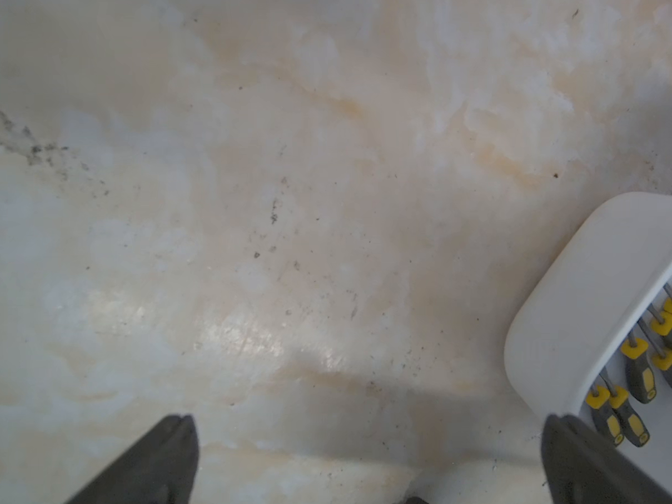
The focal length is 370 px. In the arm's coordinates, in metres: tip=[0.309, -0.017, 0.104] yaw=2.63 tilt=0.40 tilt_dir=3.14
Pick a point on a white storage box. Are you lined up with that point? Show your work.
White storage box: at (647, 233)
Where the gripper would land: (287, 269)
Gap right in the image ≈ 0.174 m
Gap up in the image ≈ 0.013 m
Image right, in the arm's axes = (cos(yaw), sin(yaw)) = (cos(2.63), sin(2.63)) = (-0.872, 0.490)
Image up, in the arm's axes = (-sin(yaw), cos(yaw)) = (-0.490, -0.872)
Move = gap right × image right + gap up × image up = 0.174 × (-0.872, 0.490) + 0.013 × (-0.490, -0.872) = (-0.158, 0.074) m
New position = tip + move = (0.309, -0.017) + (-0.158, 0.074) = (0.151, 0.057) m
Distance to move = √((-0.158)² + 0.074²) = 0.174 m
Lined up (within 0.02 m)? 0.174 ≥ 0.02, so no
